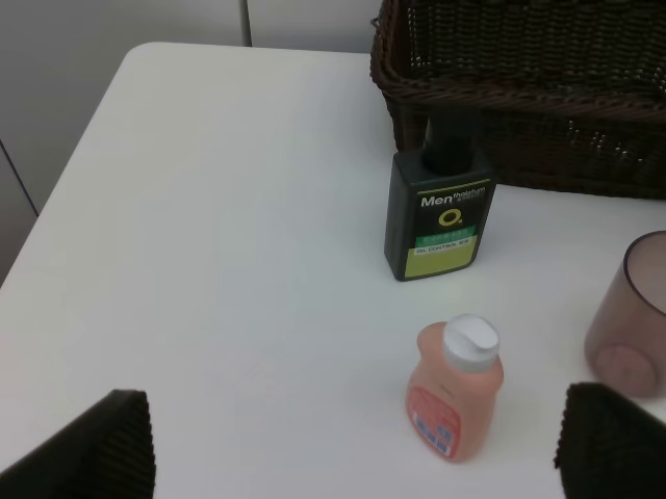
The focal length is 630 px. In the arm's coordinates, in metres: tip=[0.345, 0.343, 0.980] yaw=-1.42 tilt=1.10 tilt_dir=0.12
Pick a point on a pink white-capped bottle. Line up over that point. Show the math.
Pink white-capped bottle: at (453, 400)
Going straight down, the gripper lands: below the image
Error right in the image ≈ 0.081 m
Error up in the image ≈ 0.123 m
Image right, in the arm's axes = (cos(yaw), sin(yaw)) = (cos(-1.42), sin(-1.42)) = (0.150, -0.989)
Image up, in the arm's axes = (-sin(yaw), cos(yaw)) = (0.989, 0.150)
Move = error right · image right + error up · image up = 0.081 · (0.150, -0.989) + 0.123 · (0.989, 0.150) = (0.134, -0.062) m
Target = tip + move = (0.345, 0.343) + (0.134, -0.062) = (0.479, 0.281) m
Length of the move = √(0.134² + (-0.062)²) = 0.148 m
Lined up before moving (within 0.02 m)? 0.148 ≥ 0.02, so no
